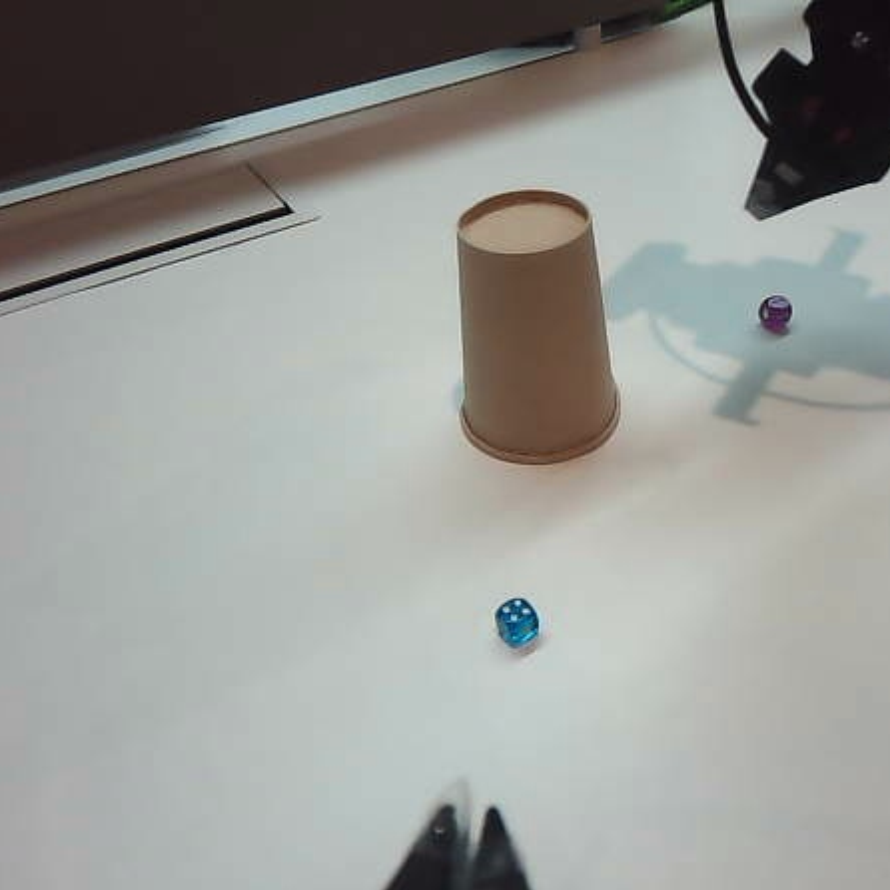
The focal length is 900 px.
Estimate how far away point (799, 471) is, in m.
0.373
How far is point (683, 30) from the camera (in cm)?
79.4
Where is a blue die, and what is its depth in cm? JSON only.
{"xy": [515, 623], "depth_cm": 31.1}
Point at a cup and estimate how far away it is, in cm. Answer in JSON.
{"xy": [537, 326], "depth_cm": 34.9}
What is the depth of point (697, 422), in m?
0.401
